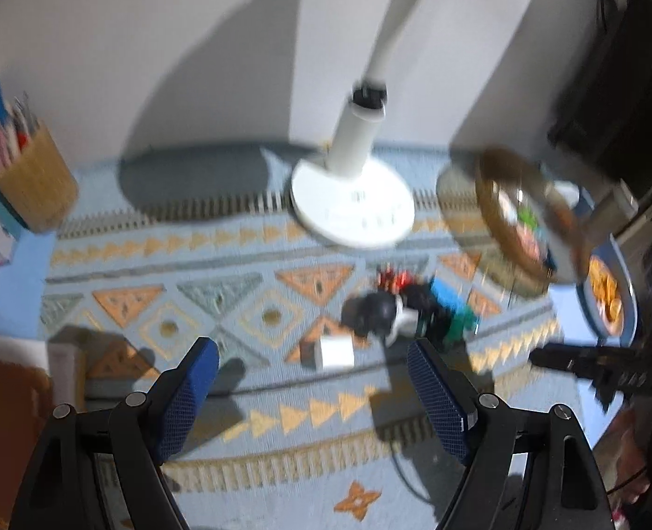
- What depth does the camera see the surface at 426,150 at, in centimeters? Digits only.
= 43.3
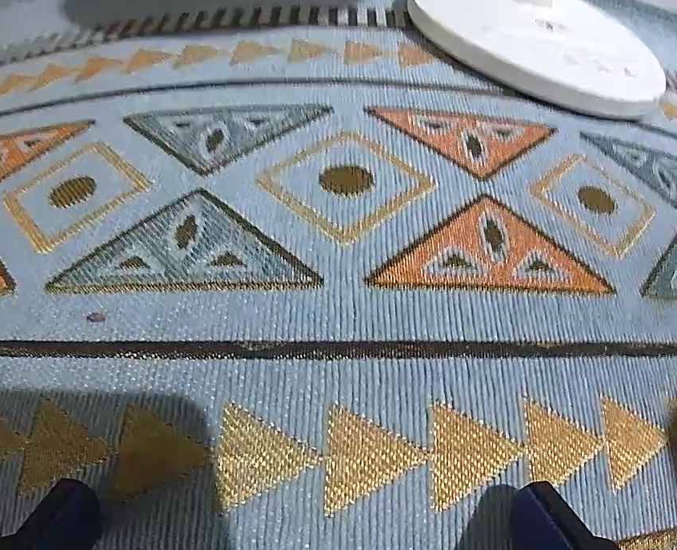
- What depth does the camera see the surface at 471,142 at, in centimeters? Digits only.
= 18.8
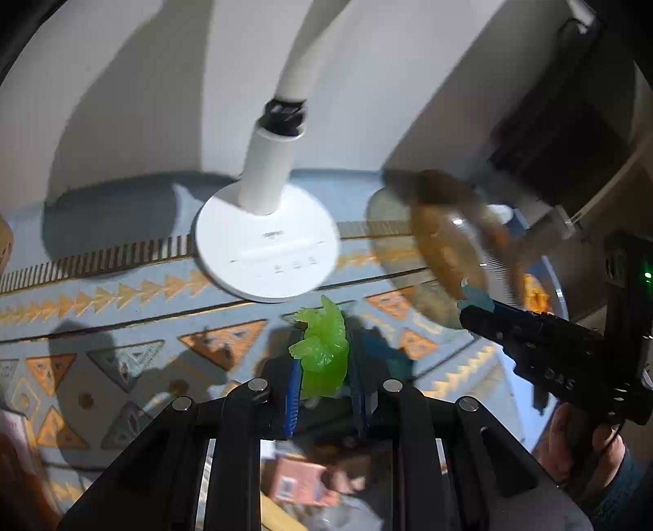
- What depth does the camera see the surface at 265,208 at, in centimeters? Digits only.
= 25.9
